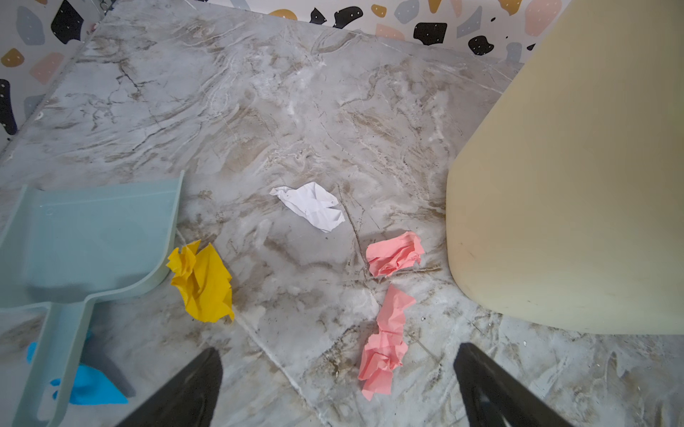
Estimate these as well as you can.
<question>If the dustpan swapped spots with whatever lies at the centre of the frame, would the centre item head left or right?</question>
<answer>left</answer>
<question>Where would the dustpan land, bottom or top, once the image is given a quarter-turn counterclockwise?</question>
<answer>bottom</answer>
